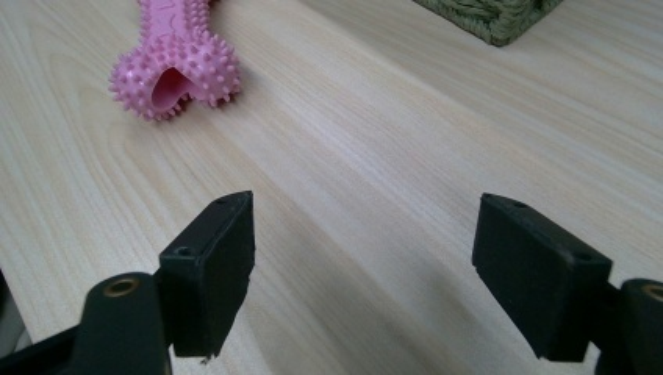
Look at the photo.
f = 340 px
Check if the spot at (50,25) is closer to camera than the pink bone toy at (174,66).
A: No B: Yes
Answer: A
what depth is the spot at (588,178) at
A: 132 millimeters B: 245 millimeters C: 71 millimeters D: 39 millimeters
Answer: A
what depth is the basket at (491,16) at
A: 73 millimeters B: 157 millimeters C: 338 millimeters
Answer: B
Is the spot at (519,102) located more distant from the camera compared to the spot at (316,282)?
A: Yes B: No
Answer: A
